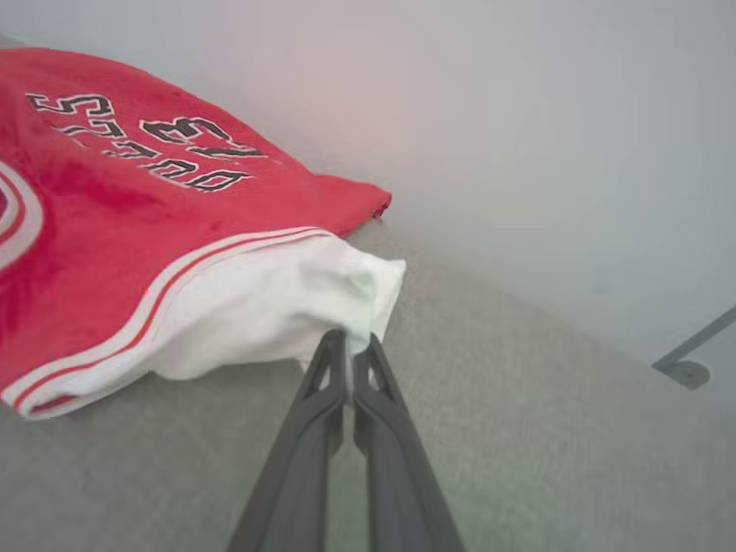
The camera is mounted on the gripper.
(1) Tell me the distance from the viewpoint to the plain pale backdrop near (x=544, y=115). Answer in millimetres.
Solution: approximately 334 millimetres
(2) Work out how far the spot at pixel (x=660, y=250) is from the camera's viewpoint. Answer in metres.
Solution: approximately 0.363 metres
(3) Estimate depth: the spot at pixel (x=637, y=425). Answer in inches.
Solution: approximately 9.7 inches
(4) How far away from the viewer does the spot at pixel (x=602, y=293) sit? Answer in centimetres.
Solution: approximately 40.6 centimetres
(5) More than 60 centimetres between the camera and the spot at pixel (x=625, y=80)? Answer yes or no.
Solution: no
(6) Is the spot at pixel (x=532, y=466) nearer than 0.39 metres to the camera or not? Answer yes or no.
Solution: yes
